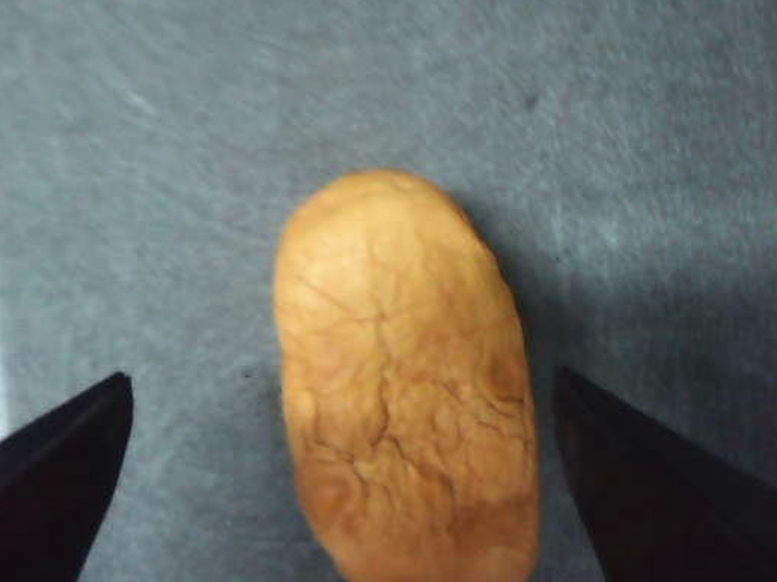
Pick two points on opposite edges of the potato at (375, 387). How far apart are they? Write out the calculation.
Physical size ≈ 5.0 cm
Endpoints: (282, 395), (528, 375)
Size in the image = √((528 − 282)² + (395 − 375)²) = 247 px
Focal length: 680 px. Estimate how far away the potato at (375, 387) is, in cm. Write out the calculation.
Depth = focal length × physical size / size in the image = 680 × 5.0 / 247 = 13.8 cm
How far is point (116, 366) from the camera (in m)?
0.170
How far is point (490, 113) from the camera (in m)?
0.169
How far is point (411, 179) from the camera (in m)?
0.145
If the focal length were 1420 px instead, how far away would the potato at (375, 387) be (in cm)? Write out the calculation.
Depth = focal length × physical size / size in the image = 1420 × 5.0 / 247 = 28.7 cm
